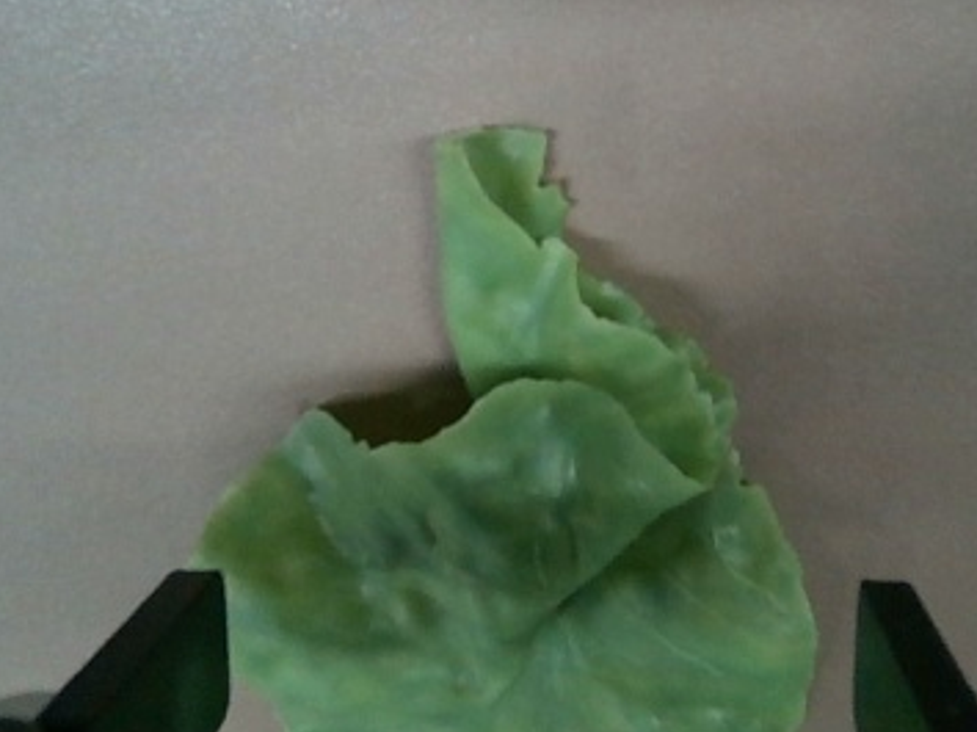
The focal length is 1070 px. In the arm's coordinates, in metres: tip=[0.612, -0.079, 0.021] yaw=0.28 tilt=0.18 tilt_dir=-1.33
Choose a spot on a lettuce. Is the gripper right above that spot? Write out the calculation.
Lettuce: pixel (520, 617)
Where the gripper would land: (548, 584)
Offset right in the image ≈ -0.005 m
Offset up in the image ≈ -0.006 m
Image right, in the arm's axes = (cos(yaw), sin(yaw)) = (cos(0.28), sin(0.28)) = (0.961, 0.276)
Image up, in the arm's axes = (-sin(yaw), cos(yaw)) = (-0.276, 0.961)
Move = offset right × image right + offset up × image up = -0.005 × (0.961, 0.276) + (-0.006) × (-0.276, 0.961) = (-0.003, -0.007) m
New position = tip + move = (0.612, -0.079) + (-0.003, -0.007) = (0.609, -0.086) m
Length of the move = √((-0.003)² + (-0.007)²) = 0.008 m
Lined up (within 0.02 m)? 0.008 < 0.02, so yes
